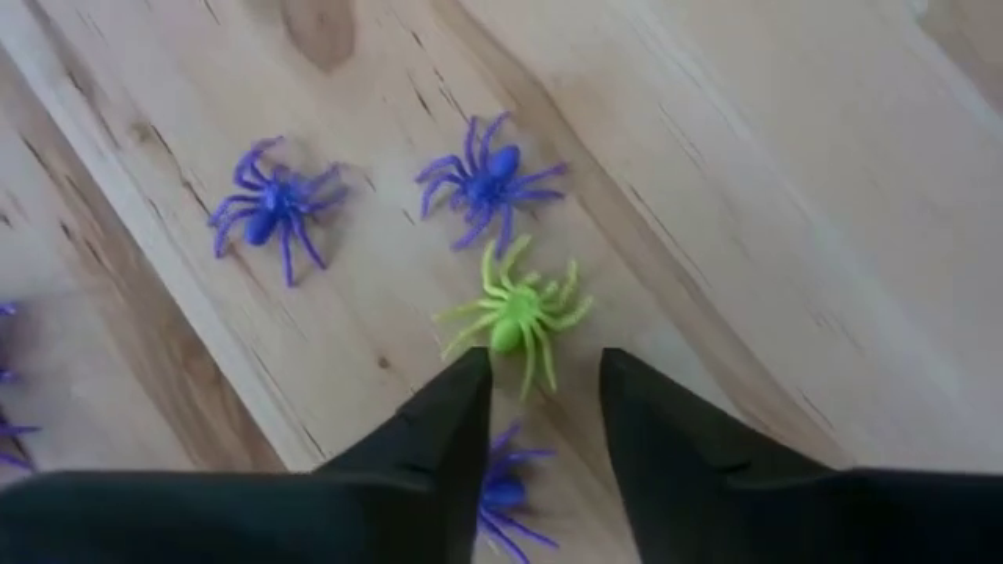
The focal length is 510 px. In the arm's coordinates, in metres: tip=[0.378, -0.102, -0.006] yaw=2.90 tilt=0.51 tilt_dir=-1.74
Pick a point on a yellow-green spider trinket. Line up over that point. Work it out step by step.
Yellow-green spider trinket: pixel (530, 312)
Where the gripper would land: (550, 374)
Error right in the picture ≈ -0.004 m
Error up in the picture ≈ 0.013 m
Picture right, in the arm's axes = (cos(yaw), sin(yaw)) = (cos(2.90), sin(2.90)) = (-0.971, 0.239)
Picture up, in the arm's axes = (-sin(yaw), cos(yaw)) = (-0.239, -0.971)
Move = error right · picture right + error up · picture up = -0.004 · (-0.971, 0.239) + 0.013 · (-0.239, -0.971) = (0.001, -0.014) m
Goal = tip + move = (0.378, -0.102) + (0.001, -0.014) = (0.379, -0.116) m
Distance to move = √(0.001² + (-0.014)²) = 0.014 m
Lined up already (within 0.02 m)? 0.014 < 0.02, so yes
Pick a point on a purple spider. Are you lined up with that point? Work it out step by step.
Purple spider: pixel (279, 202)
Where the gripper would land: (550, 374)
Error right in the picture ≈ -0.062 m
Error up in the picture ≈ 0.039 m
Picture right, in the arm's axes = (cos(yaw), sin(yaw)) = (cos(2.90), sin(2.90)) = (-0.971, 0.239)
Picture up, in the arm's axes = (-sin(yaw), cos(yaw)) = (-0.239, -0.971)
Move = error right · picture right + error up · picture up = -0.062 · (-0.971, 0.239) + 0.039 · (-0.239, -0.971) = (0.051, -0.053) m
Goal = tip + move = (0.378, -0.102) + (0.051, -0.053) = (0.429, -0.155) m
Distance to move = √(0.051² + (-0.053)²) = 0.074 m
Lined up (within 0.02 m)? 0.074 ≥ 0.02, so no
